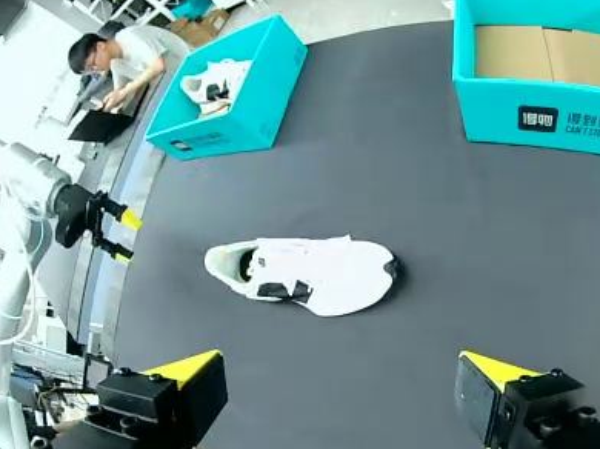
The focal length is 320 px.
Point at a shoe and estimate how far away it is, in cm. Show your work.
Position in the image: (334, 277)
Opposite edges: (300, 239), (302, 305)
Size in the image = sqrt((302 - 300)^2 + (305 - 239)^2) = 66 px
Physical size: about 10.2 cm
Depth = focal length * physical size / size in the image = 320 * 10.2 / 66 = 49.5 cm
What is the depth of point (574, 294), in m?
0.340
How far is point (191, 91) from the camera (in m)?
0.749
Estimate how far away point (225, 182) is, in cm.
69.9
